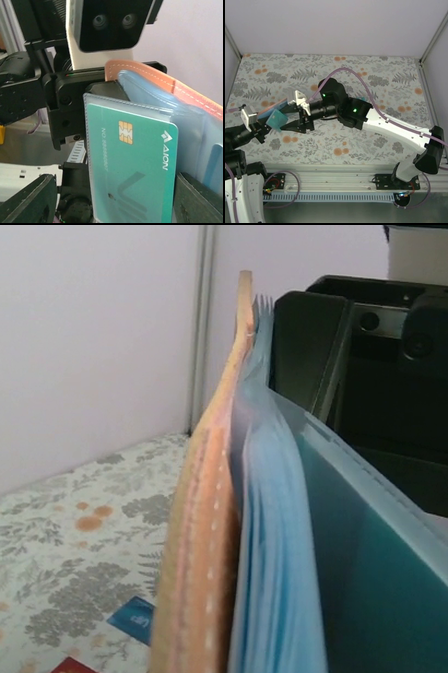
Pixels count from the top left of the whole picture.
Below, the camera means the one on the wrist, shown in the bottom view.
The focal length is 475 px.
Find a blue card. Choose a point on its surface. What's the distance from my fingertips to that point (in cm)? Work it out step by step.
Where the fingertips would meet: pixel (240, 612), depth ≈ 9.5 cm
Blue card: pixel (131, 616), depth ≈ 56.3 cm
Forward = object depth − fingertip depth = 56.3 − 9.5 = 46.8 cm
Right of the fingertips ≈ -12.1 cm
Down from the fingertips ≈ 17.5 cm
Distance = √(forward² + right² + down²) = √(46.8² + (-12.1)² + 17.5²) = 51.4 cm
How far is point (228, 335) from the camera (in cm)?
102.1
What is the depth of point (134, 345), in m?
0.916
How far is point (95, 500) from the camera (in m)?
0.787
